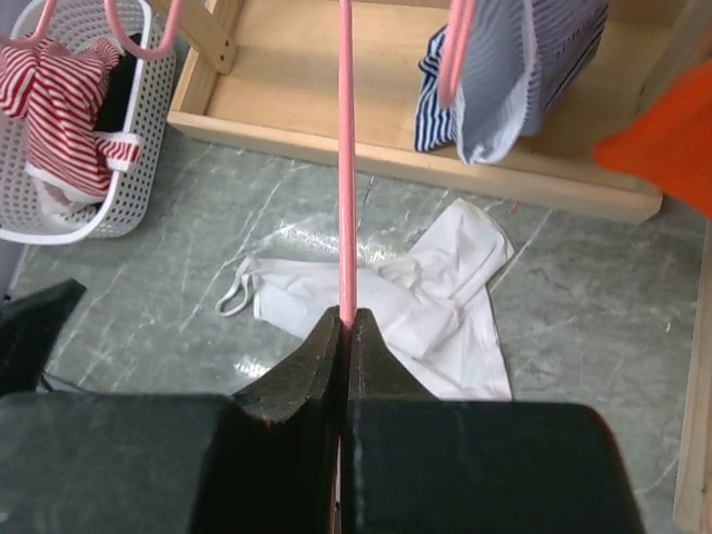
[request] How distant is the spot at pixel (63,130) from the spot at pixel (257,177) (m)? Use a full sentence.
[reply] The real-world distance between the spot at pixel (257,177) and the spot at pixel (63,130) is approximately 0.218 meters.
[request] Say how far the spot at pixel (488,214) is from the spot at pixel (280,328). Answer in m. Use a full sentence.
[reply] The distance of the spot at pixel (488,214) from the spot at pixel (280,328) is about 0.278 meters.
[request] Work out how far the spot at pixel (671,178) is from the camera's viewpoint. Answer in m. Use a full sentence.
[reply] The distance between the lens and the spot at pixel (671,178) is 0.303 meters.
